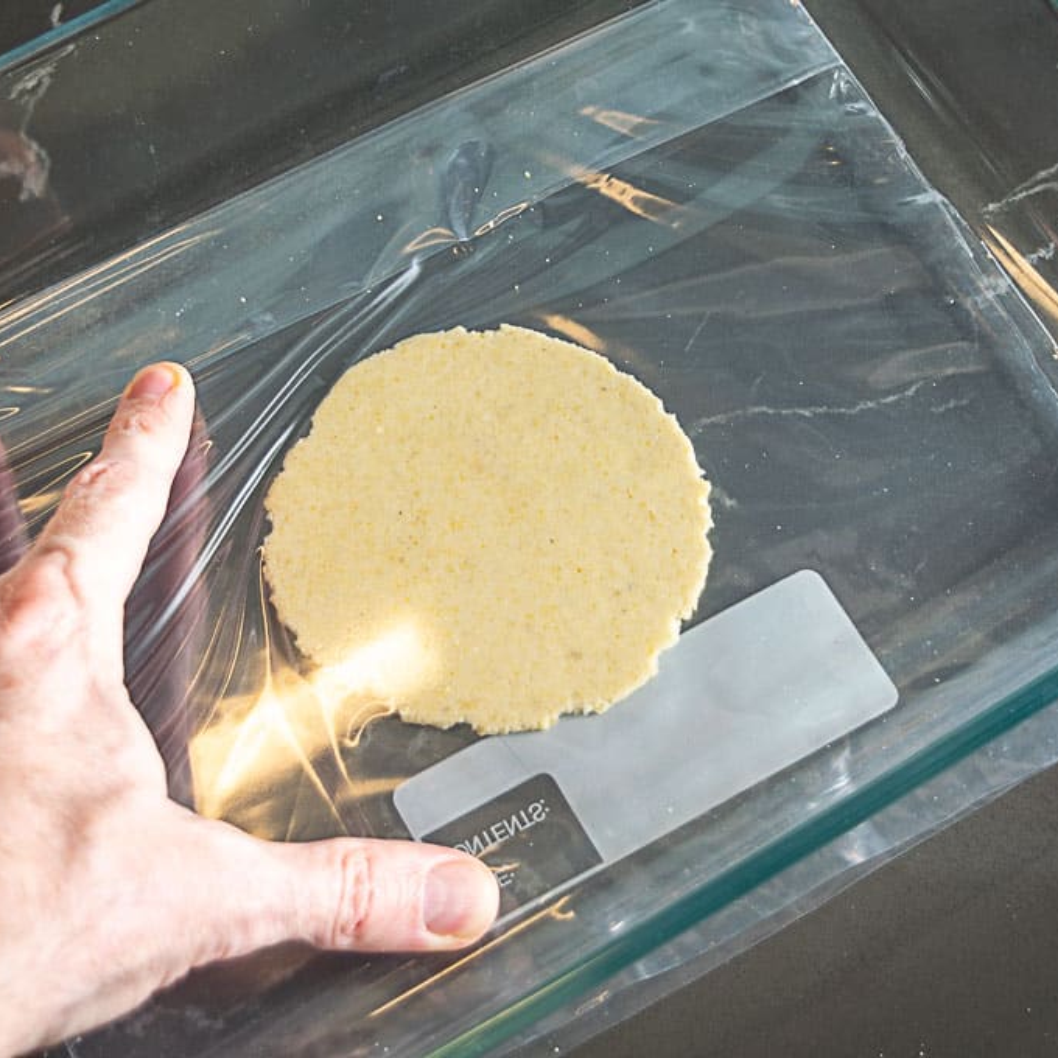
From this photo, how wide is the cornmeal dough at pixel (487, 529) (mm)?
approximately 105 mm
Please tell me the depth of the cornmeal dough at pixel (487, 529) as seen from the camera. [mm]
approximately 484 mm
